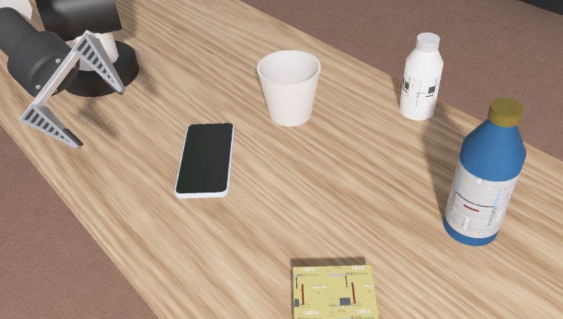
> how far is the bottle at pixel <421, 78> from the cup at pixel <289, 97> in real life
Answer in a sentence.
The distance of the cup at pixel <289, 97> from the bottle at pixel <421, 78> is about 7.2 inches.
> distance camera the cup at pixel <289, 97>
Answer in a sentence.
The estimated depth of the cup at pixel <289, 97> from the camera is 28.3 inches.
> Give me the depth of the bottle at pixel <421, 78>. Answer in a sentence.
The range from the camera to the bottle at pixel <421, 78> is 28.2 inches.
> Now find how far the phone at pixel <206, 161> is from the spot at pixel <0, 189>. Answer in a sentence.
The 3D distance between the spot at pixel <0, 189> and the phone at pixel <206, 161> comes to 63.4 inches.
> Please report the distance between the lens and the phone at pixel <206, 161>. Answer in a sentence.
The phone at pixel <206, 161> lies at roughly 27.8 inches from the camera.
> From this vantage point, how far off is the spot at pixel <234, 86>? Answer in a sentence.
Measured from the camera, the spot at pixel <234, 86> is 33.4 inches away.
